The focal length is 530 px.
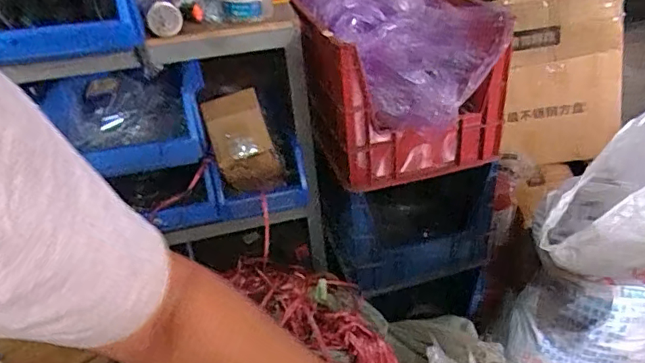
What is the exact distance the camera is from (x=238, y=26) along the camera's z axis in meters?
1.098

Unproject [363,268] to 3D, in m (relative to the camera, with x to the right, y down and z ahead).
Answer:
(0.108, 0.225, 1.351)

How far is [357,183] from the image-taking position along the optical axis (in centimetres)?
114.8

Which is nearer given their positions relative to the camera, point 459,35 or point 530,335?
point 459,35

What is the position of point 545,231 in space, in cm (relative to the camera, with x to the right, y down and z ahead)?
(46.4, 10.3, 105.0)

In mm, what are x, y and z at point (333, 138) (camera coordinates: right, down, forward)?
(27, -97, 1195)

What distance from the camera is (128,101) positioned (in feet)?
4.119

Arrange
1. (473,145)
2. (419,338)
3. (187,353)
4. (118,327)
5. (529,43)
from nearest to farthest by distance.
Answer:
1. (118,327)
2. (187,353)
3. (473,145)
4. (419,338)
5. (529,43)

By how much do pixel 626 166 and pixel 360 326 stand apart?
2.372ft

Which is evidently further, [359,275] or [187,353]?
[359,275]

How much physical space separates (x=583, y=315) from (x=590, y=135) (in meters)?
0.683

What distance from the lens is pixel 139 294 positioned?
1.128 ft

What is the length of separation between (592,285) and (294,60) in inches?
34.03

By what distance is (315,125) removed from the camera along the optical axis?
1264 mm

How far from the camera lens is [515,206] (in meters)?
1.419

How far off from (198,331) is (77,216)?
0.420 ft

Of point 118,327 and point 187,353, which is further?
point 187,353

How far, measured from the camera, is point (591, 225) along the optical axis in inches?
41.02

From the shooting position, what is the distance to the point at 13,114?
0.857ft

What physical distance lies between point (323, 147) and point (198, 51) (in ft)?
1.185

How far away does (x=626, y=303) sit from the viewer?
1155 mm

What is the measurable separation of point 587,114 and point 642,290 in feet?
2.126

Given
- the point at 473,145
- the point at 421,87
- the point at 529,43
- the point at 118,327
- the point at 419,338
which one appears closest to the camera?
the point at 118,327
